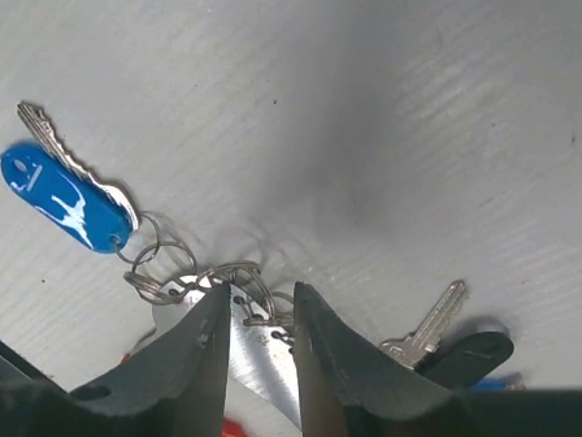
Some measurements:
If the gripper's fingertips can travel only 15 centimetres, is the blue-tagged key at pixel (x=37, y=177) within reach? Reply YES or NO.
YES
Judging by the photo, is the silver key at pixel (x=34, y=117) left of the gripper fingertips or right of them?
left
